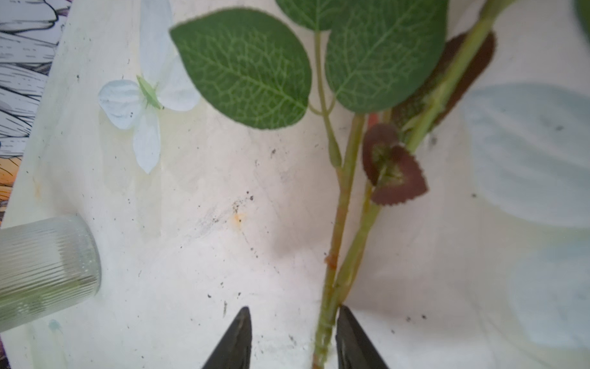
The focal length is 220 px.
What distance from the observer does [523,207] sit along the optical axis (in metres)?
0.071

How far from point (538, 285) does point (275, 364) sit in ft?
0.424

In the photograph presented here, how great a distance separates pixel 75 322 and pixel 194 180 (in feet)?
1.007

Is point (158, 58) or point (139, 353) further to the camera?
point (139, 353)

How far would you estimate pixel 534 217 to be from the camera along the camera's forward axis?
7.0 centimetres

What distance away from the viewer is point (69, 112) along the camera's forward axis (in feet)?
0.705

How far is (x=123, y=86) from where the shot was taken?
168 mm

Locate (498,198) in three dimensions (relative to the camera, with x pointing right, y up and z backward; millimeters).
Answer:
(70, -4, -74)

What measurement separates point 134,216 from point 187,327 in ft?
0.312

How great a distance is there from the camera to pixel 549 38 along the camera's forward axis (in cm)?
6.5

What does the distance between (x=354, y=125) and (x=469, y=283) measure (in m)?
0.071

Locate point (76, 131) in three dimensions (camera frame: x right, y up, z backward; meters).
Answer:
(-0.214, 0.049, -0.212)

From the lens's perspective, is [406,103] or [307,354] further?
[307,354]

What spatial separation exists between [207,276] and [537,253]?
16.4 centimetres

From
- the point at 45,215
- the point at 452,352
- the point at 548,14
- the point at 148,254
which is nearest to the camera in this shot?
the point at 548,14

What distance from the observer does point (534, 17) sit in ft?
0.215

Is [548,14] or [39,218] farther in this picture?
[39,218]

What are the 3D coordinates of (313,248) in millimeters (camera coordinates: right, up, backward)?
(9, -30, -108)

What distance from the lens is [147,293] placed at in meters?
0.185

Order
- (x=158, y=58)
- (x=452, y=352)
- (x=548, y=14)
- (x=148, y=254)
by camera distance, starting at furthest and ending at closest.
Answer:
(x=148, y=254) > (x=158, y=58) > (x=452, y=352) > (x=548, y=14)

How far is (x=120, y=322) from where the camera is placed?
0.214 meters

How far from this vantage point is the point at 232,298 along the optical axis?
0.138 meters

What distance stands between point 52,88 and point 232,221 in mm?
263
